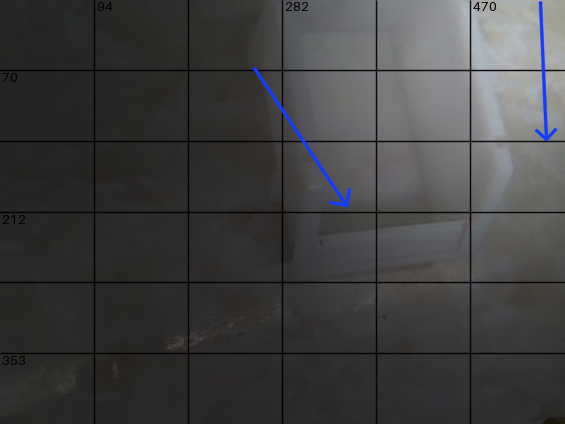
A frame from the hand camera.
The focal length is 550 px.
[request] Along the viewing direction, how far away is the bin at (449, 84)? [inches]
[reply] 13.6 inches
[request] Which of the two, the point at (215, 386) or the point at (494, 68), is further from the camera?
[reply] the point at (494, 68)
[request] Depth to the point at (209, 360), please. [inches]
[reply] 12.6 inches
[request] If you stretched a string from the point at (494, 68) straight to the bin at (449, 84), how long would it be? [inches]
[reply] 3.9 inches
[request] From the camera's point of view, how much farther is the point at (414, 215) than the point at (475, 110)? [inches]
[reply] 2.2 inches
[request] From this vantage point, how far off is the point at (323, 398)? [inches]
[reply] 13.0 inches
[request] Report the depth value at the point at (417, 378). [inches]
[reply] 13.7 inches
